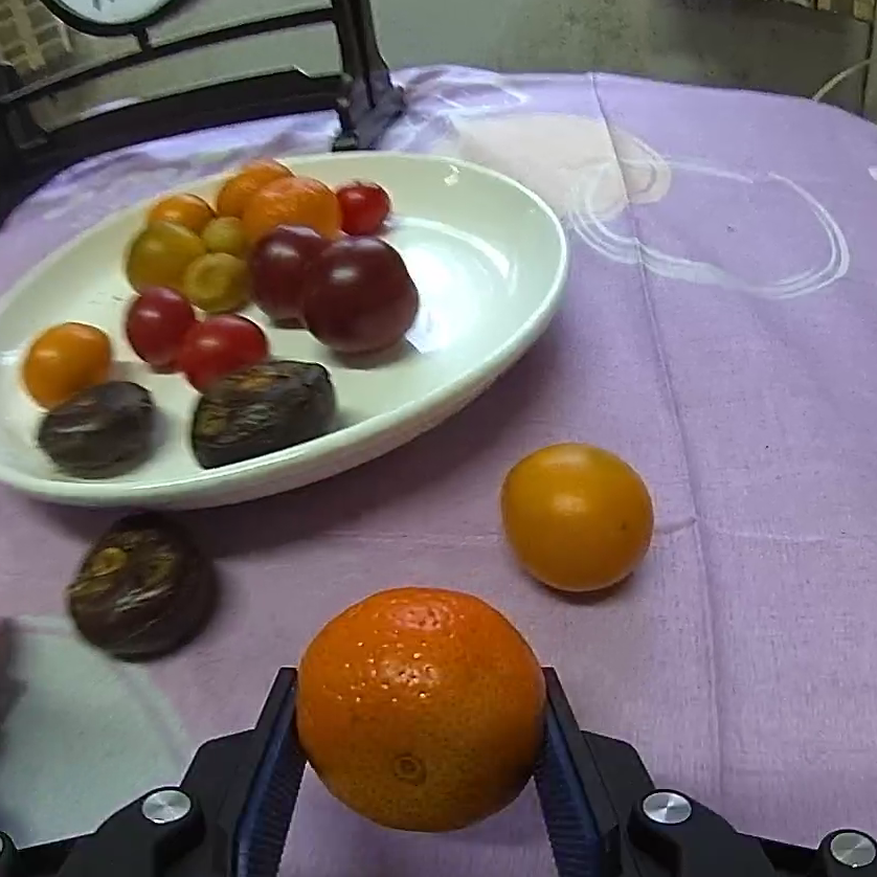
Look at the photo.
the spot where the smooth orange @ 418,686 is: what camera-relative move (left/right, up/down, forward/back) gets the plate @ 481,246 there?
Left by 2.8 centimetres, down by 14.5 centimetres, back by 16.8 centimetres.
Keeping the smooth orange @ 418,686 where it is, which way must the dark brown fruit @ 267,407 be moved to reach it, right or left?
Right.
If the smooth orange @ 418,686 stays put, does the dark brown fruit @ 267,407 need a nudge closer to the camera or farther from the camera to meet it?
Closer.
